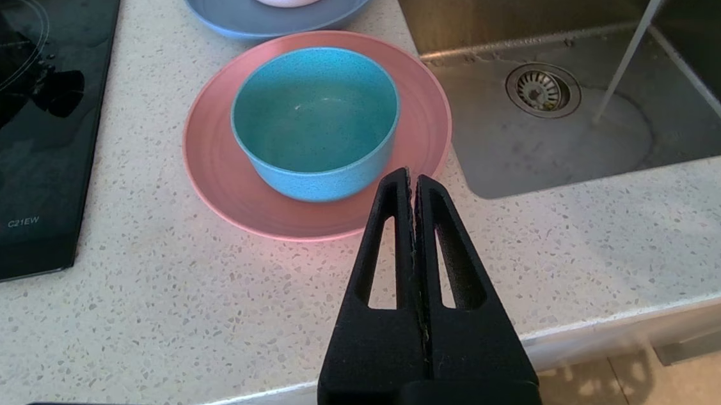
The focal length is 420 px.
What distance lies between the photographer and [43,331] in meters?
0.27

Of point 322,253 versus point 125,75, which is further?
point 125,75

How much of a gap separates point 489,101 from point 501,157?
4.34 inches

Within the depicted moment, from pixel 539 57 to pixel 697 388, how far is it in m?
0.80

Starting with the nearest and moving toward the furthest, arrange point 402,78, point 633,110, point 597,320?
point 597,320, point 402,78, point 633,110

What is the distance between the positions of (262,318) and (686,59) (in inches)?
30.07

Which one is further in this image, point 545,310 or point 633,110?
point 633,110

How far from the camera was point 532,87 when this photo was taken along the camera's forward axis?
0.66 metres

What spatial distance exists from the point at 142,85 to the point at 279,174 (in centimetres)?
20.6

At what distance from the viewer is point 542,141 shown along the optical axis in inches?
23.94

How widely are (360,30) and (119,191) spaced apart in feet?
0.85

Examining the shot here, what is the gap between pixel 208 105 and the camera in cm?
33.0

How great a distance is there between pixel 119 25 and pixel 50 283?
26.8 cm

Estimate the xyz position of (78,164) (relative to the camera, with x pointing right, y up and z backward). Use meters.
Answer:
(-0.225, 0.030, -0.334)

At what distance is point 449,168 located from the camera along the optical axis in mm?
321

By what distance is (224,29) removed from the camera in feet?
1.20

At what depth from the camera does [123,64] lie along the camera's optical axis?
0.39m

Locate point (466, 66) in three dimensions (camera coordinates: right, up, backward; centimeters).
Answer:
(17.6, 22.7, -69.2)

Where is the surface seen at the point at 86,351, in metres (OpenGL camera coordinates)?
(-0.173, -0.094, -0.264)

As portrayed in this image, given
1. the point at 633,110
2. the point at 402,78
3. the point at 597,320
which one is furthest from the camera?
the point at 633,110

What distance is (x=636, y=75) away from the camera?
0.66 metres

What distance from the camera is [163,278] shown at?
0.29m
